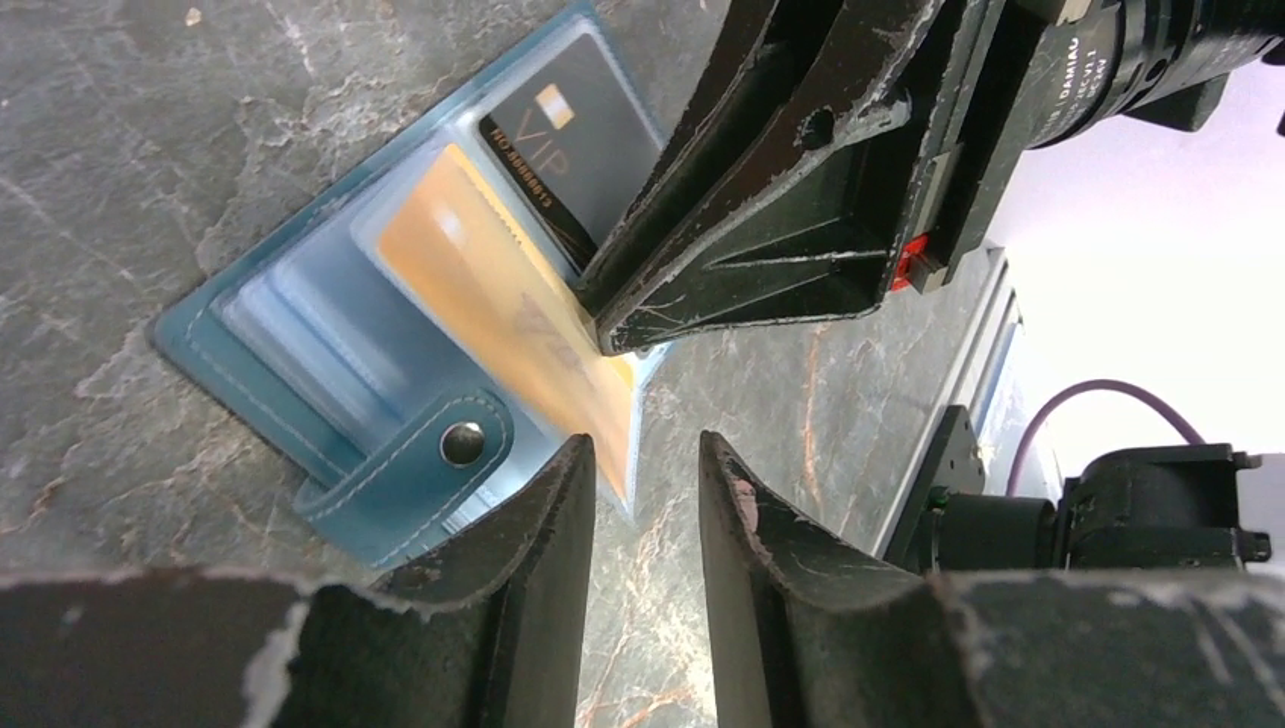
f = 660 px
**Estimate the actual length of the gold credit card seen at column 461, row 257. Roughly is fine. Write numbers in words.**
nine centimetres

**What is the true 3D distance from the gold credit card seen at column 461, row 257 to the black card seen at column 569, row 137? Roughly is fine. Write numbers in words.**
seven centimetres

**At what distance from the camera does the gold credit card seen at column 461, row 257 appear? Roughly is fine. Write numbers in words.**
sixteen centimetres

